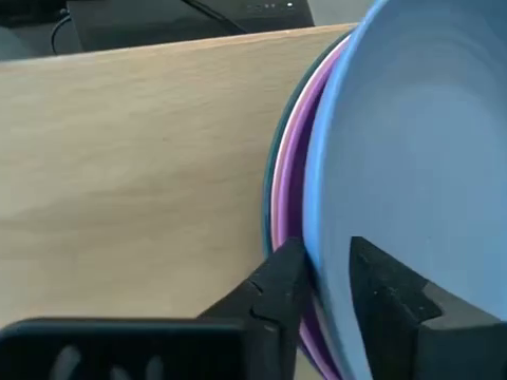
left or right of the gripper, the blue plate near x=456, y=148?
Answer: right
Up or down relative to the camera picture to get the arm pointing at the blue plate near x=456, y=148?
Answer: up
